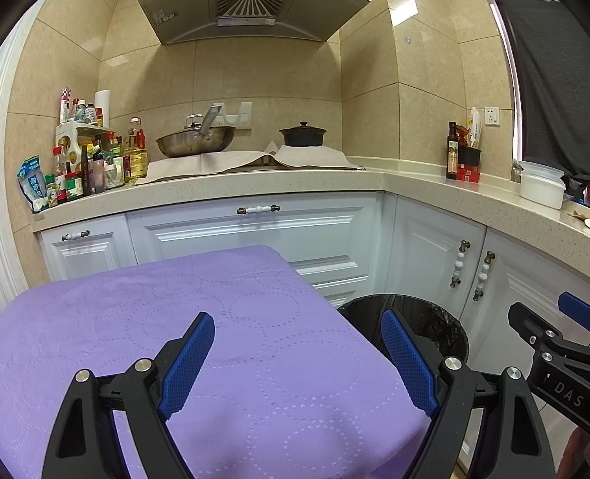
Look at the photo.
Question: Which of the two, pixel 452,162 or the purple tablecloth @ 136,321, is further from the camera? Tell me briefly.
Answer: Pixel 452,162 lies farther out.

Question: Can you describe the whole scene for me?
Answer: This is a kitchen with a pale counter running along tiled walls above white cabinets, with cookware, bottles and jars set out on it. A purple covered surface fills the foreground, with a bin beside it. Black and blue gripper fingers reach in from the bottom, and part of another black device shows at the right edge.

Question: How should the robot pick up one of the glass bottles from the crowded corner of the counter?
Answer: Grip gently, keep upright, avoid bumping neighbours.

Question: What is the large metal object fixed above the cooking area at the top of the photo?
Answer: It is a range hood.

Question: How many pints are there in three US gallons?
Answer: There are 24 US pints in three US gallons.

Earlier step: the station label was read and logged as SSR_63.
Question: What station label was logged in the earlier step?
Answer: The logged station label was SSR_63.

